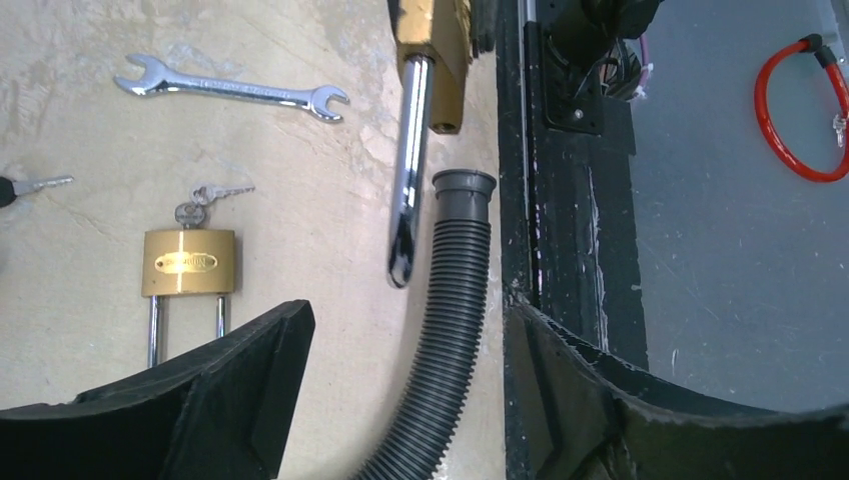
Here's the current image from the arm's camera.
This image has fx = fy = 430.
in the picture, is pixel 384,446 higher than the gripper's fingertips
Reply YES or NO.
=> NO.
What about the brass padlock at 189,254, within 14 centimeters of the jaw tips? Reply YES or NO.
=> NO.
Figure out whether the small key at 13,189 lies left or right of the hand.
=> Left.
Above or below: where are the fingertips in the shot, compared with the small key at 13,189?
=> Below.
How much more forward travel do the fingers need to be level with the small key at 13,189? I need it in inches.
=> 5.3 inches.
